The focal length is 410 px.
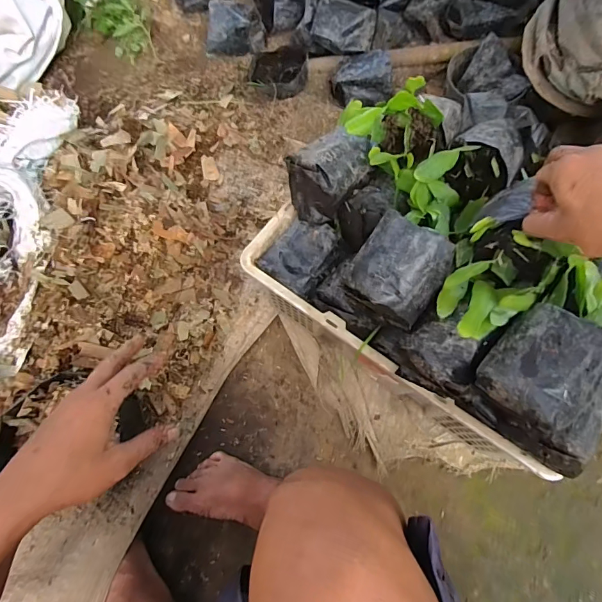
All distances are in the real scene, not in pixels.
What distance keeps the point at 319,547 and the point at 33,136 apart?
2.402 ft

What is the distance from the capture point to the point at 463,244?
1.469 ft

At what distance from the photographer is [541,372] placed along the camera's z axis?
1.212ft

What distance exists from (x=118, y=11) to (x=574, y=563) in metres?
1.345

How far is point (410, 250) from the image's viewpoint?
0.425 meters

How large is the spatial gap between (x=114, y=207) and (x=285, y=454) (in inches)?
18.89

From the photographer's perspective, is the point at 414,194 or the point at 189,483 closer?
the point at 414,194

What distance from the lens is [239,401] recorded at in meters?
0.662

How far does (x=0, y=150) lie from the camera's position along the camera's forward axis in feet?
2.034

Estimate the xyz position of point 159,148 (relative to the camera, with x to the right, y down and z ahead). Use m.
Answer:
(-0.264, -0.284, 0.755)

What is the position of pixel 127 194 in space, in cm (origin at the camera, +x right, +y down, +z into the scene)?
(-29.0, -17.8, 67.7)

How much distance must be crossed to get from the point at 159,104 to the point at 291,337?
20.59 inches

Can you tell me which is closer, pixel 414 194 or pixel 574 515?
pixel 414 194

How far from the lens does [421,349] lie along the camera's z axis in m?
0.435

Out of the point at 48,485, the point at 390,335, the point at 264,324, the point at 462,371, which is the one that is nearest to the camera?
the point at 48,485

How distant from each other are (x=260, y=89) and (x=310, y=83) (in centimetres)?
10.7

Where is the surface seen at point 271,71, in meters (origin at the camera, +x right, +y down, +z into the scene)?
(-0.060, -0.466, 0.823)

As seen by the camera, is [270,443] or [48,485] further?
[270,443]

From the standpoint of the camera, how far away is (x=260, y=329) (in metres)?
0.691

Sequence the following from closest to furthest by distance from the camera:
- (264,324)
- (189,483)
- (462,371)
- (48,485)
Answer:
(48,485) → (462,371) → (189,483) → (264,324)

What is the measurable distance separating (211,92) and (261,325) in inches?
19.58

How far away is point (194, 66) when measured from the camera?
870 millimetres

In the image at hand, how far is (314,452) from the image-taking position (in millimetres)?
639
